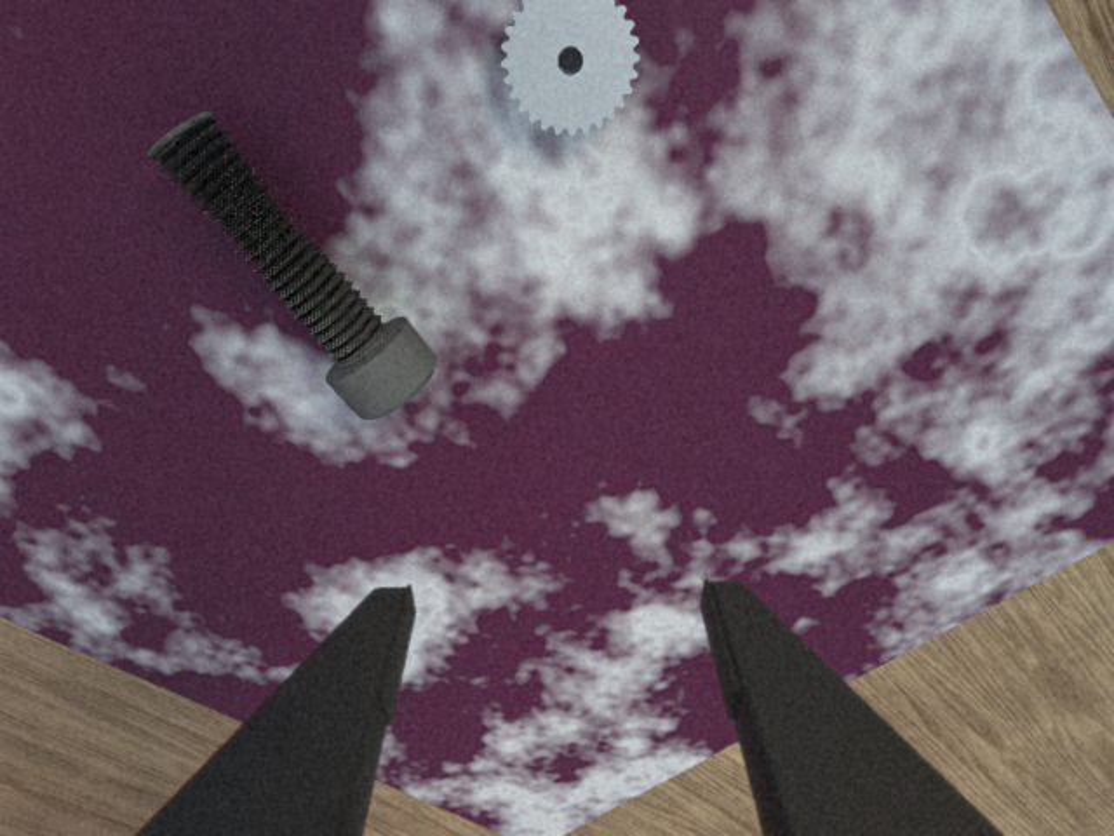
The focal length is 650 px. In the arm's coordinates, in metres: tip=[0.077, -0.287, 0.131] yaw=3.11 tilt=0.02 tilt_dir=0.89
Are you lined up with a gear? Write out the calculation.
Gear: pixel (578, 87)
Where the gripper would land: (557, 302)
Error right in the picture ~ 0.006 m
Error up in the picture ~ 0.062 m
Picture right, in the arm's axes = (cos(yaw), sin(yaw)) = (cos(3.11), sin(3.11)) = (-1.000, 0.032)
Picture up, in the arm's axes = (-sin(yaw), cos(yaw)) = (-0.032, -1.000)
Move = error right * picture right + error up * picture up = 0.006 * (-1.000, 0.032) + 0.062 * (-0.032, -1.000) = (-0.008, -0.062) m
Goal = tip + move = (0.077, -0.287) + (-0.008, -0.062) = (0.069, -0.349) m
Distance to move = sqrt((-0.008)**2 + (-0.062)**2) = 0.063 m
Lined up (within 0.02 m)? 0.063 >= 0.02, so no
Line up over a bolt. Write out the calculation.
Bolt: pixel (301, 274)
Where the gripper would land: (557, 302)
Error right in the picture ~ -0.071 m
Error up in the picture ~ 0.018 m
Picture right, in the arm's axes = (cos(yaw), sin(yaw)) = (cos(3.11), sin(3.11)) = (-1.000, 0.032)
Picture up, in the arm's axes = (-sin(yaw), cos(yaw)) = (-0.032, -1.000)
Move = error right * picture right + error up * picture up = -0.071 * (-1.000, 0.032) + 0.018 * (-0.032, -1.000) = (0.070, -0.020) m
Goal = tip + move = (0.077, -0.287) + (0.070, -0.020) = (0.147, -0.307) m
Distance to move = sqrt(0.070**2 + (-0.020)**2) = 0.073 m
Lined up before the move (within 0.02 m)? 0.073 >= 0.02, so no
